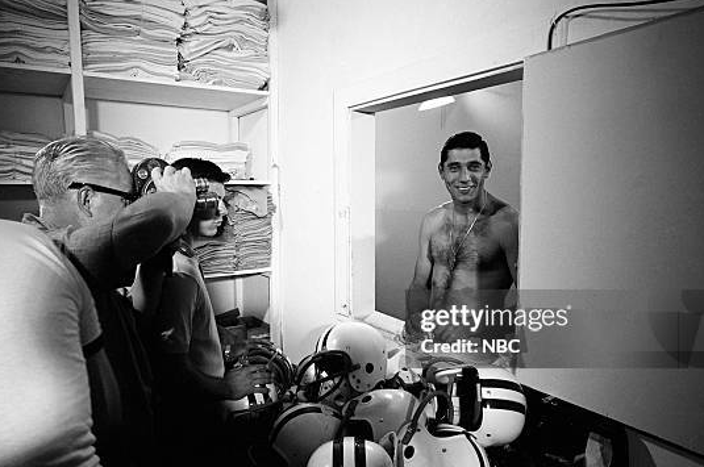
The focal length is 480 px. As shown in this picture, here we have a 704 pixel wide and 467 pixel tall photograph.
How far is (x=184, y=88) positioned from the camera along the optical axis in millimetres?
2147

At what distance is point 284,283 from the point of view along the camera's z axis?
8.07 ft

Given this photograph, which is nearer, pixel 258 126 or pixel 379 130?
pixel 258 126

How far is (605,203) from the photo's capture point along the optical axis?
37.2 inches

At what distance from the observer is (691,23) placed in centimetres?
81

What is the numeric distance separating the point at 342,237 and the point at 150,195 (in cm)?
102

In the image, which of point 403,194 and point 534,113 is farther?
point 403,194

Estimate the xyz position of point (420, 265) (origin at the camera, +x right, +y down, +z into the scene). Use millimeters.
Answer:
(313, 146, 2196)

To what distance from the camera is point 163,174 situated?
1.28 m

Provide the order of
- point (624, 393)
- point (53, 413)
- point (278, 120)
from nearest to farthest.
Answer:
point (53, 413) → point (624, 393) → point (278, 120)

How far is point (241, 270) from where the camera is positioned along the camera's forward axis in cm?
237

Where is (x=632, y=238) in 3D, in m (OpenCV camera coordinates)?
(0.52, 0.01, 0.91)

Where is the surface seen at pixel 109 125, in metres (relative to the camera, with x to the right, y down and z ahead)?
(-1.18, -0.53, 2.28)

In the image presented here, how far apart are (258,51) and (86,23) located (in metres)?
0.76

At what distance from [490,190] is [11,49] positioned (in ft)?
7.09

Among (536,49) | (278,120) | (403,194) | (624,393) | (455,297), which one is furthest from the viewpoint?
(403,194)

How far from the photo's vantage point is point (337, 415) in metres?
1.41

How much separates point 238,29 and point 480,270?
1.58m

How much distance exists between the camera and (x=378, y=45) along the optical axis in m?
1.76

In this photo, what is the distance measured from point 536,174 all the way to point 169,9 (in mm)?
1826

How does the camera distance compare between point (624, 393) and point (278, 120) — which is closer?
point (624, 393)

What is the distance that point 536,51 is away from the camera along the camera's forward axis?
1.21m

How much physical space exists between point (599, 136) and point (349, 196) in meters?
1.13
